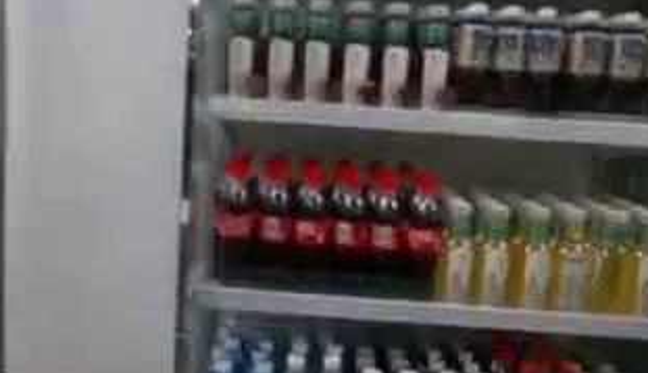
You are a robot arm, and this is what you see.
Input: Any idea how far the surface at (396, 113) is from the surface at (534, 240)? Answer in m.
Output: Close to 0.36 m.
Input: If I'm looking through this camera, how far away is the surface at (396, 113)? Answer in m.
Output: That's 1.30 m.
Input: Please estimate how far the surface at (499, 261) lies from the surface at (540, 326). Answer in m.
Output: Estimated: 0.14 m.
Input: If I'm looking through this camera, how far away is the surface at (534, 240)? Answer in m.
Output: Somewhere near 1.34 m.
Input: Tell me the distance between the surface at (415, 42) and the surface at (311, 282). Answer in m.
Output: They're about 0.50 m apart.
Input: Please report the distance between the lens and the surface at (540, 326). Answer in m.
Output: The surface at (540, 326) sits about 1.31 m away.
Input: what depth is the surface at (415, 42) at
Answer in m.
Output: Estimated at 1.36 m.
